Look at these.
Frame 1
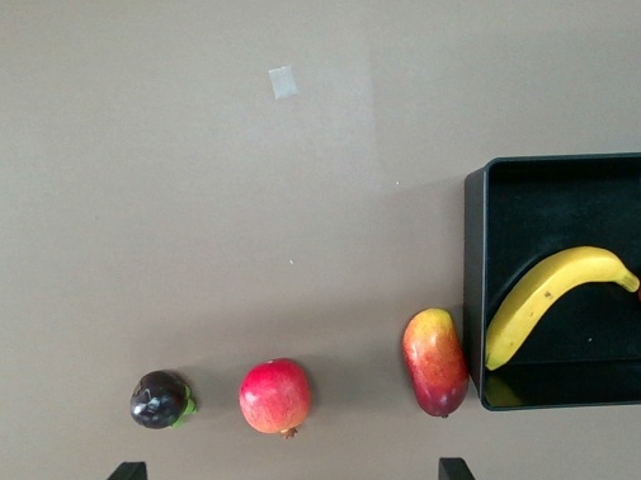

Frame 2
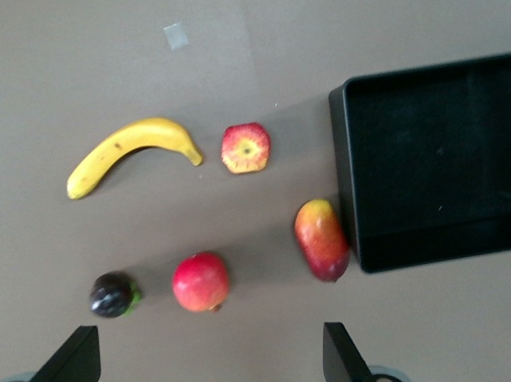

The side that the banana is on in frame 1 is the right.
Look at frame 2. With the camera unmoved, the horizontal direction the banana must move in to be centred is right.
